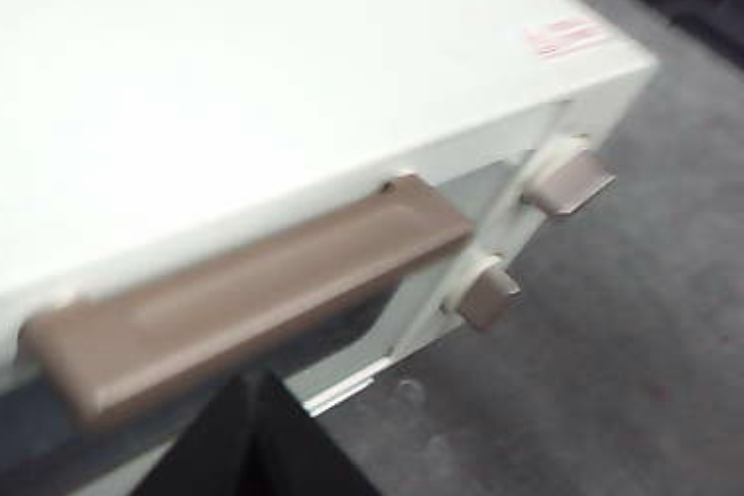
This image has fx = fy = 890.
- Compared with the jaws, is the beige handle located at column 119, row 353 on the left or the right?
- Left, no doubt.
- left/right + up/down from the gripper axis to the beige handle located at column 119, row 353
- Move 31 mm to the left and 35 mm down.
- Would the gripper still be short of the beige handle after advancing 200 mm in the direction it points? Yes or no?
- no
